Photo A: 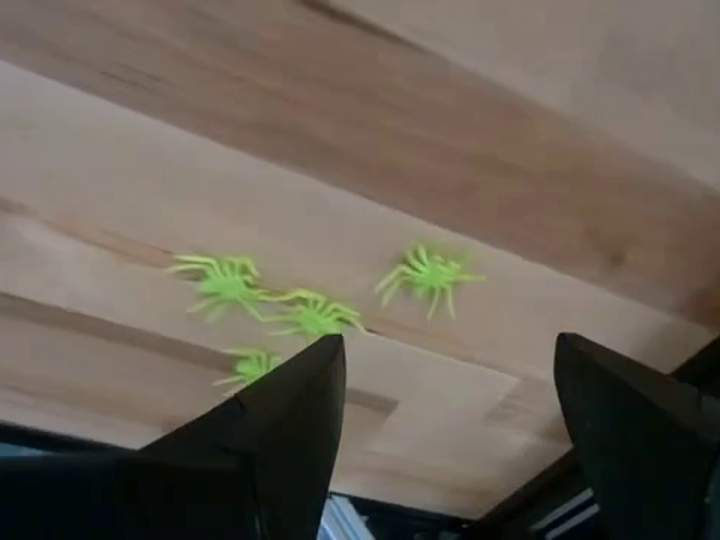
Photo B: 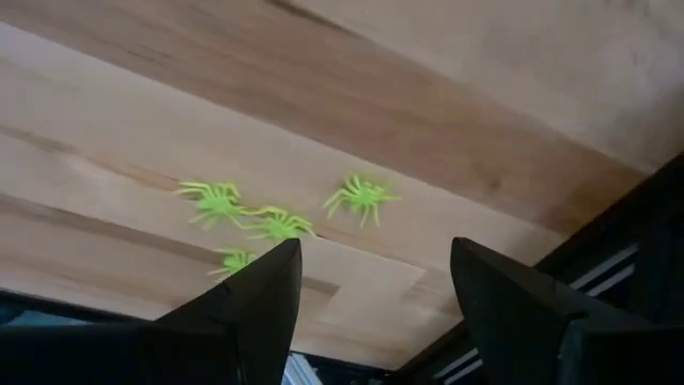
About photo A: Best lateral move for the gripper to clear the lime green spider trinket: right.
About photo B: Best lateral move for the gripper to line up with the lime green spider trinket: left.
